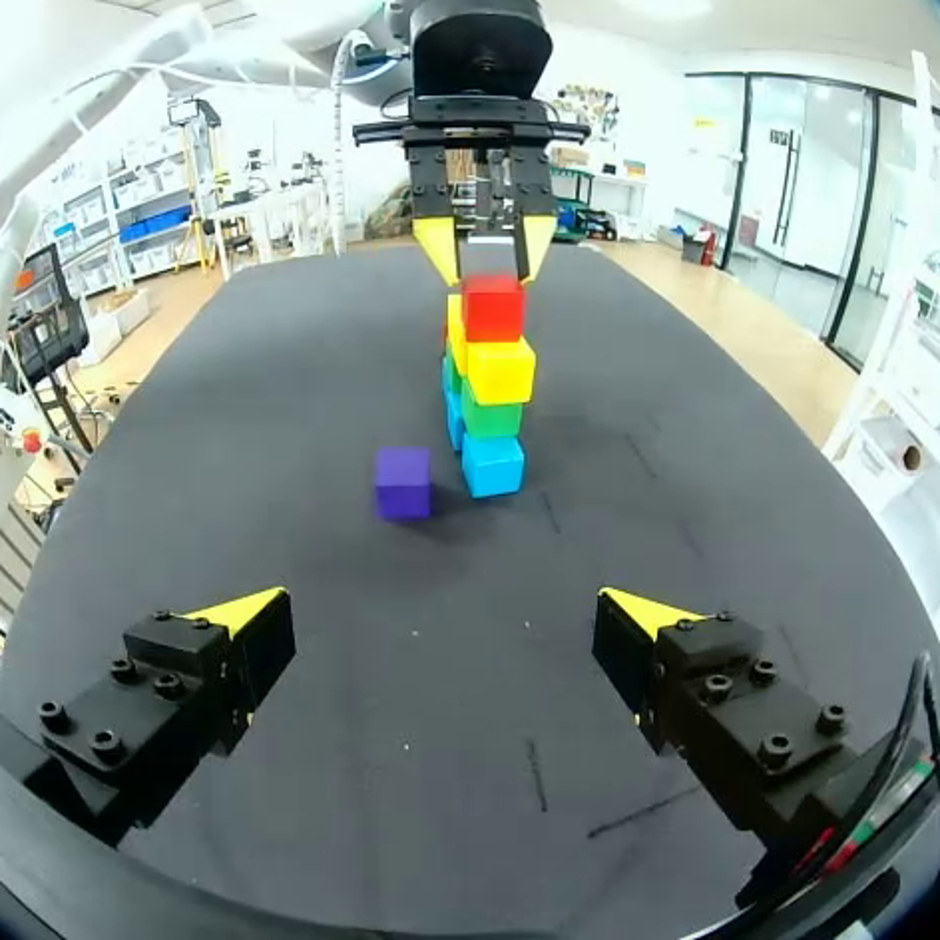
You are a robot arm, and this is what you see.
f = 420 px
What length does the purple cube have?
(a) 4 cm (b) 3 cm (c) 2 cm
a
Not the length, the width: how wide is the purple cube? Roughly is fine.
3 cm.
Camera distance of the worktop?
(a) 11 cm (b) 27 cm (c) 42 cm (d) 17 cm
b
